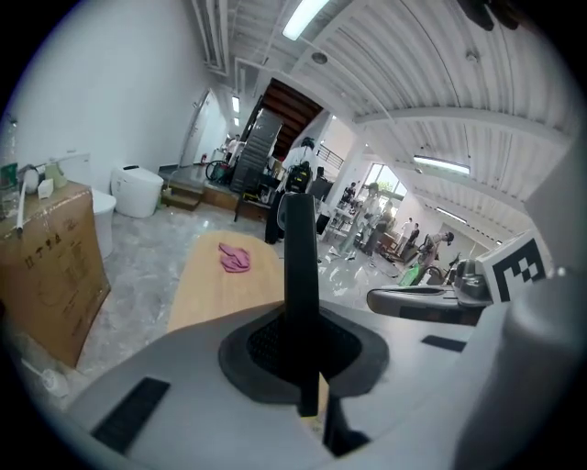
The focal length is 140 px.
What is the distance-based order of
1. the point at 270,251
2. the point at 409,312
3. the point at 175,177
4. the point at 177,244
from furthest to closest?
1. the point at 175,177
2. the point at 177,244
3. the point at 270,251
4. the point at 409,312

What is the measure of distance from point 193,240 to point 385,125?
371.7 centimetres

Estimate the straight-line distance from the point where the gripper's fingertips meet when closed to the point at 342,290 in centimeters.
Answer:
173.5

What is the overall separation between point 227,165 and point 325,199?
7.644 feet

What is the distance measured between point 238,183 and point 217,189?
1.341ft

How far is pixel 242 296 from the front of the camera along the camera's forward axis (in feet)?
1.59

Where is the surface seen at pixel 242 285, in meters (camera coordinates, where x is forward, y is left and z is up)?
(0.535, 0.222, -0.225)

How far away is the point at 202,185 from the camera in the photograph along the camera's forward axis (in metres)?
2.08

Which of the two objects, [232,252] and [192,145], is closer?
[232,252]

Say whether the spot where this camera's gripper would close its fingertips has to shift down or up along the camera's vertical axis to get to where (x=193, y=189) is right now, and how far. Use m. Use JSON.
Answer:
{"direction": "up", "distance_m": 0.757}

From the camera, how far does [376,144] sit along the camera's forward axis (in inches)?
109.09

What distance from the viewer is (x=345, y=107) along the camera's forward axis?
2083mm

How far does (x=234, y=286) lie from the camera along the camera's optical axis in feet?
1.67

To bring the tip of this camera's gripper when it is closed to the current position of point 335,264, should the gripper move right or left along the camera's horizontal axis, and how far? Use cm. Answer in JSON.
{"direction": "right", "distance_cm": 64.3}

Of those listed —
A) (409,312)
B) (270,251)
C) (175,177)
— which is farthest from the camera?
(175,177)

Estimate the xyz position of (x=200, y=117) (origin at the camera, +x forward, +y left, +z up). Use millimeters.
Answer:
(2346, 2288, 2747)

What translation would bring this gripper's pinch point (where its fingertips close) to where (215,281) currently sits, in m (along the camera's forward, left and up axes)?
(0.376, 0.328, -0.142)

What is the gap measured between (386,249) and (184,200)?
17.680 ft

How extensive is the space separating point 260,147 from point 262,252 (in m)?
2.27

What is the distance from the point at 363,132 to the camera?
251.1 cm

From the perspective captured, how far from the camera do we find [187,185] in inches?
75.49

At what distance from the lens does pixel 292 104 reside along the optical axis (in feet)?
7.56

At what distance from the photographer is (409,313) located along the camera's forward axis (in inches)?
3.82

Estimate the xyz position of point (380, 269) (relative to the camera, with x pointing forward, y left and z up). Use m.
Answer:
(2.922, -1.998, -0.883)

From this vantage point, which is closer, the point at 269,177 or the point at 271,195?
the point at 269,177

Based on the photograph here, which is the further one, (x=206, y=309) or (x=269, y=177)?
(x=269, y=177)

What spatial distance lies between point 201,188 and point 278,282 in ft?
7.59
